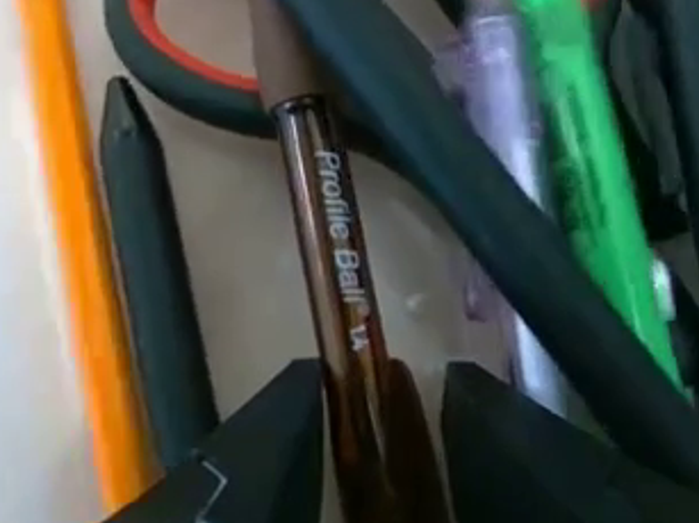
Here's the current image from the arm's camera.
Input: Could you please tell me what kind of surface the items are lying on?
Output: They are lying on a plain, pale, off-white surface.
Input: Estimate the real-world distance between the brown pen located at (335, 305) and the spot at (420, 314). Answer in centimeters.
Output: 2.6
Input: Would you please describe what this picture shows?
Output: It shows a close-up of a brown translucent pen marked "Profile Ball" between dark gripper fingers, surrounded by other writing tools in orange, dark grey, green and pale purple, along with a dark looped handle lined in red.
